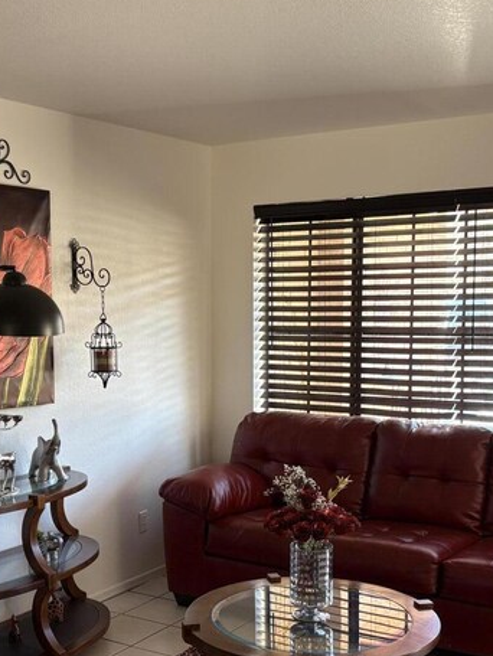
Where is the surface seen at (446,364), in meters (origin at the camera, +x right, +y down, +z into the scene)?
(1.09, 0.20, 5.04)

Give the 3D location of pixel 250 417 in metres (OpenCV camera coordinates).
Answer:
(0.02, 0.52, 5.23)

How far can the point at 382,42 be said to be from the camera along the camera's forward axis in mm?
3402

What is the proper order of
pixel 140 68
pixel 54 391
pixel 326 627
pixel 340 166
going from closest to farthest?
pixel 326 627, pixel 140 68, pixel 54 391, pixel 340 166

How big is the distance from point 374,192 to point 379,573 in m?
2.18

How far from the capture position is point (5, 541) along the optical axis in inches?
166

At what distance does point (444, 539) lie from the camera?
4.22m

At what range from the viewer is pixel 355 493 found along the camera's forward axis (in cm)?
475

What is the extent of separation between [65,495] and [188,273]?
195 centimetres

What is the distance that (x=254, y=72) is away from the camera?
381cm

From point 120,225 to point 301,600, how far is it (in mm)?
2454

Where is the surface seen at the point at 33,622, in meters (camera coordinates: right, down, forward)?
(-0.91, 1.26, 3.78)

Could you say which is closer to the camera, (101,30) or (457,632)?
(101,30)

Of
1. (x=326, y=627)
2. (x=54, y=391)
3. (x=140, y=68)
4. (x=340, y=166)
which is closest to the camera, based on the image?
(x=326, y=627)

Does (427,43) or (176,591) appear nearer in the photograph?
(427,43)

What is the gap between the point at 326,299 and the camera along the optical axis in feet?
17.8

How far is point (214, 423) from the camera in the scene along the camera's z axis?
5.78m

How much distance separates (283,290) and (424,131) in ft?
4.03

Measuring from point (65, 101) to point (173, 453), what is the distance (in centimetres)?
215

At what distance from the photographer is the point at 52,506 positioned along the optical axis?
420 centimetres

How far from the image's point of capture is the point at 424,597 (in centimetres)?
399

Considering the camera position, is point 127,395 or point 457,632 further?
point 127,395

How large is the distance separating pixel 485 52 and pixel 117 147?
209 centimetres
